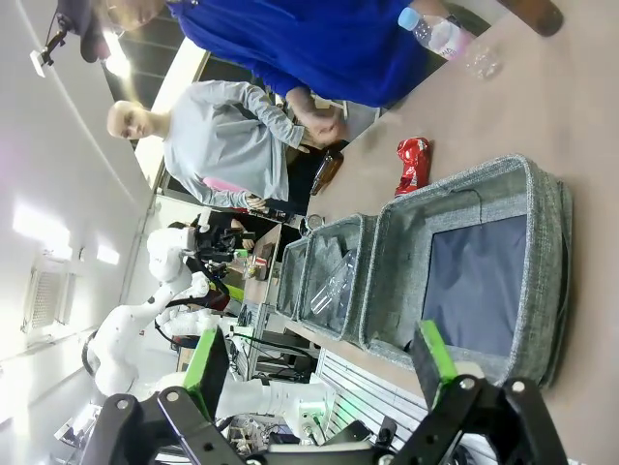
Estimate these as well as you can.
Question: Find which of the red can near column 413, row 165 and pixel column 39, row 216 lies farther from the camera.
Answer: Pixel column 39, row 216, by depth.

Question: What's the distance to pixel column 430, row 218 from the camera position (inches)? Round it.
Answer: Roughly 20 inches.

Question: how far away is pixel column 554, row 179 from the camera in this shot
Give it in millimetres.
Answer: 295 millimetres or so.

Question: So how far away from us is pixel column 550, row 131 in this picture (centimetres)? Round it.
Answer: It's 33 centimetres away.

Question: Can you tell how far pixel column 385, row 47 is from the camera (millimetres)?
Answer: Close to 655 millimetres.

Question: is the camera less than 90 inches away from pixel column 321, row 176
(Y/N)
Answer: Y

